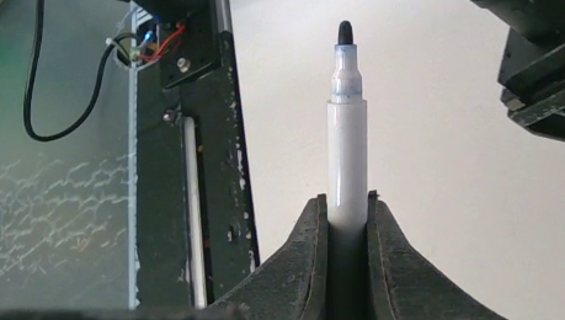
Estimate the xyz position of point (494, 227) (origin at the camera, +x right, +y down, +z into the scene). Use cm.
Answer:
(14.0, 4.4, 33.6)

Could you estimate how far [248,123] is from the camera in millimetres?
489

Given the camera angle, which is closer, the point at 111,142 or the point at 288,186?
the point at 288,186

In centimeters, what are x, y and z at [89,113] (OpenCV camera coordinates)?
(-20.9, -5.1, 61.7)

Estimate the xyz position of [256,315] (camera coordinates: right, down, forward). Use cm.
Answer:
(-0.3, 2.2, 7.6)

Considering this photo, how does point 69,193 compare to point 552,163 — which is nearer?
point 552,163

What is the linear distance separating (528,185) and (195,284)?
0.898 ft

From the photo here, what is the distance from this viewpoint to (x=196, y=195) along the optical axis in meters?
0.49

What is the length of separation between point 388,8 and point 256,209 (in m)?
0.21

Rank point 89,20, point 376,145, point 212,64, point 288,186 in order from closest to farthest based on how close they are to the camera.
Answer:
point 376,145 < point 288,186 < point 212,64 < point 89,20

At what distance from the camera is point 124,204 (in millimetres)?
529

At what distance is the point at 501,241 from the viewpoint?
1.082 ft

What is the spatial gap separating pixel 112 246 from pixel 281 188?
181 mm

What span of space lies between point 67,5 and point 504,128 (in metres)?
0.61

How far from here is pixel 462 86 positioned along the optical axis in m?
0.39

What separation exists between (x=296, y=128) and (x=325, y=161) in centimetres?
4.7

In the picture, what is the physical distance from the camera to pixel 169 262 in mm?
472

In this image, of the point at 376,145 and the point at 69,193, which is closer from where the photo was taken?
the point at 376,145

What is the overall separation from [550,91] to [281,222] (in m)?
0.24

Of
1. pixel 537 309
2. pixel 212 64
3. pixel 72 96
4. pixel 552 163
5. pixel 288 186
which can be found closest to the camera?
pixel 537 309

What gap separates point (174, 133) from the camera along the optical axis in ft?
1.74

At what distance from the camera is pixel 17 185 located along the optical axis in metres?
0.64

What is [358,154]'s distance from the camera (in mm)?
112
